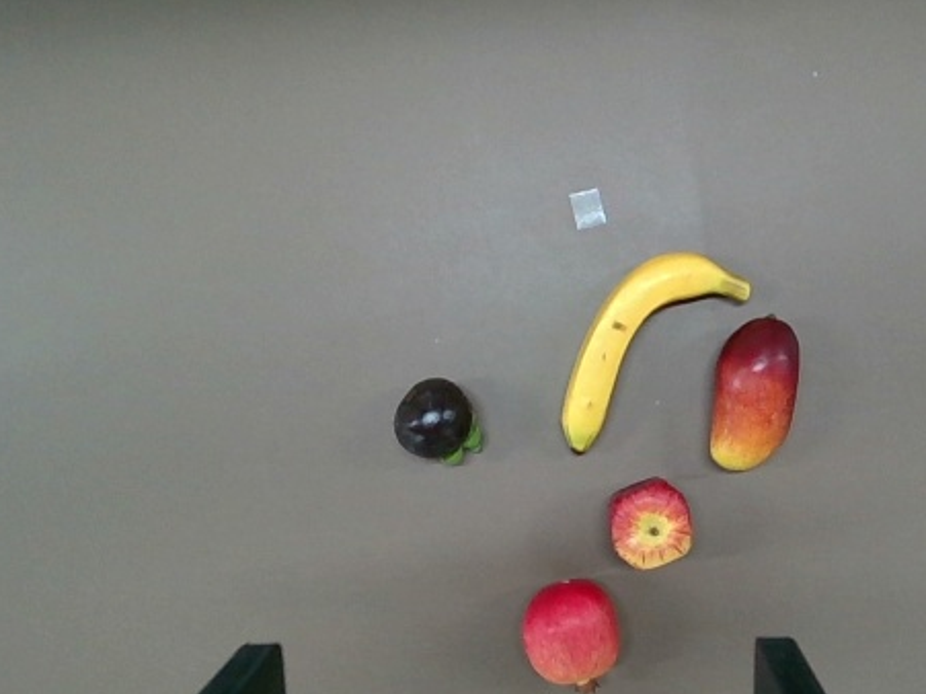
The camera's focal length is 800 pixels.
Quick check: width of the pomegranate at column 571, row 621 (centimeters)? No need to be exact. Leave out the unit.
7
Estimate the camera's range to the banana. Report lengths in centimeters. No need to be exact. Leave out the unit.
62
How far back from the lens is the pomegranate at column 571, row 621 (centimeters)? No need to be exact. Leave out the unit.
60
